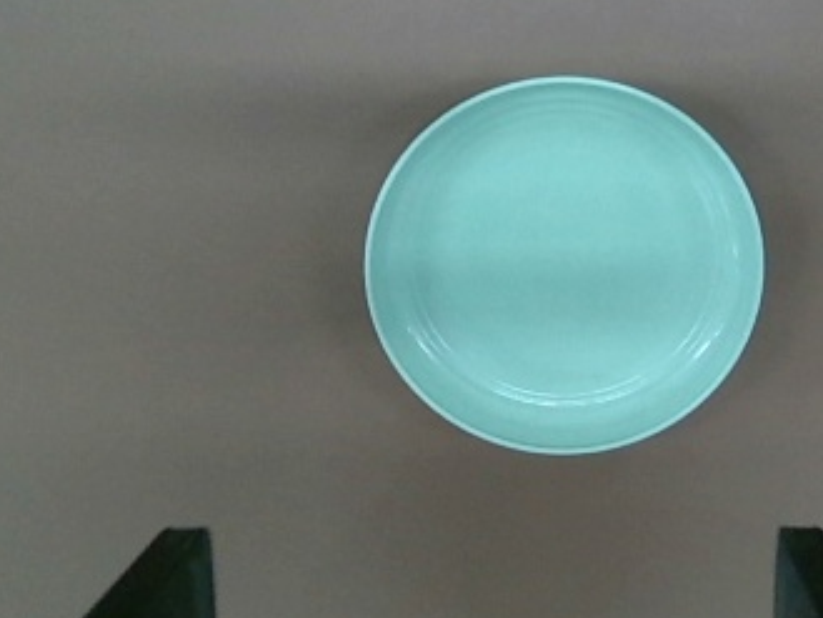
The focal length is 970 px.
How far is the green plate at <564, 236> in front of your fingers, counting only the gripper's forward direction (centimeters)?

33.8

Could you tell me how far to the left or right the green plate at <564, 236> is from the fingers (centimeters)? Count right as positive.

+1.3

